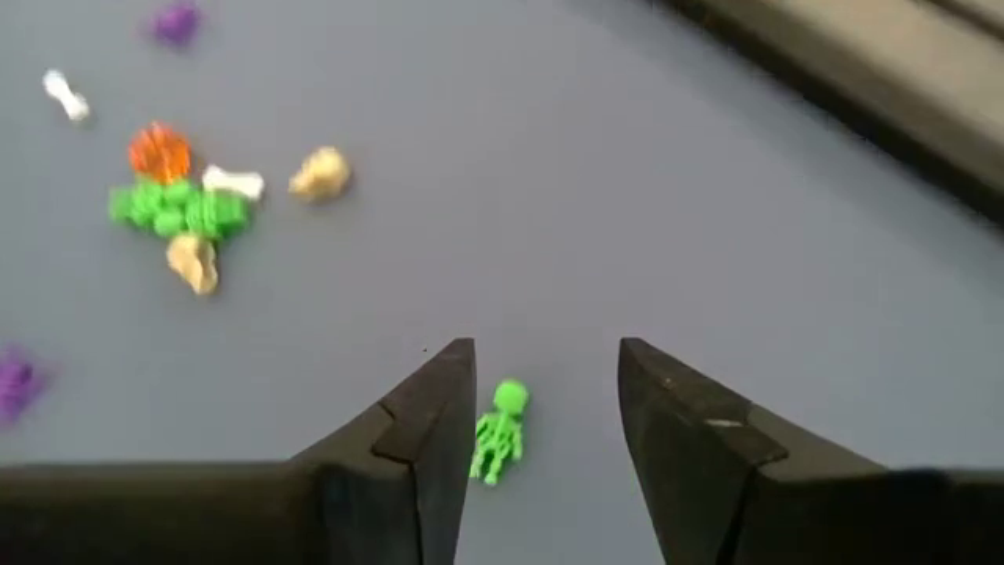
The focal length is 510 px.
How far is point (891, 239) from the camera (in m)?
0.19
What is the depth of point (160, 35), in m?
0.24
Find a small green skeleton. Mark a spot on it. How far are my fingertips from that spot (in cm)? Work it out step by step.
Where the fingertips would meet: pixel (550, 367), depth ≈ 10.9 cm
Small green skeleton: pixel (501, 427), depth ≈ 17.2 cm
Forward = object depth - fingertip depth = 17.2 - 10.9 = 6.3 cm
Right of the fingertips ≈ -1.0 cm
Down from the fingertips ≈ 3.1 cm
Distance = sqrt(forward^2 + right^2 + down^2) = sqrt(6.3^2 + (-1.0)^2 + 3.1^2) = 7.1 cm
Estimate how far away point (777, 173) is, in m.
0.20
